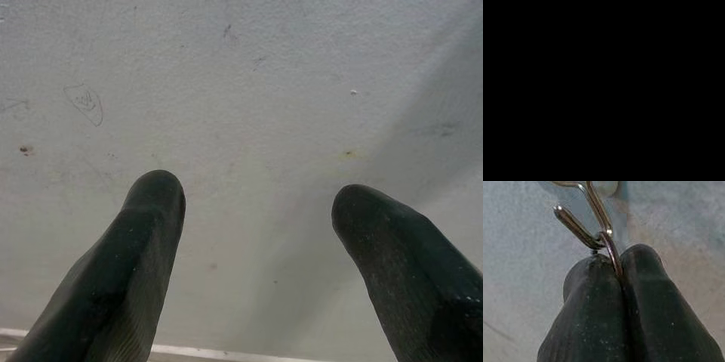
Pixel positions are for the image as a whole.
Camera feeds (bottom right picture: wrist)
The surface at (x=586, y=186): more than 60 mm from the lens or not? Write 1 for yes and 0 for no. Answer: 1
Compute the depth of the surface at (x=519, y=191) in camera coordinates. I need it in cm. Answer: about 14.3 cm
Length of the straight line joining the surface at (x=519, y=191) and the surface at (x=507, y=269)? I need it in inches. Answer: about 2.5 in
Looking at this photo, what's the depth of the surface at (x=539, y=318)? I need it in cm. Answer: about 20.9 cm
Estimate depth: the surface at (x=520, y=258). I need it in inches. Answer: about 7.0 in
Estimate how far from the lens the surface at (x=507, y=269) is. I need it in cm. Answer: about 19.5 cm
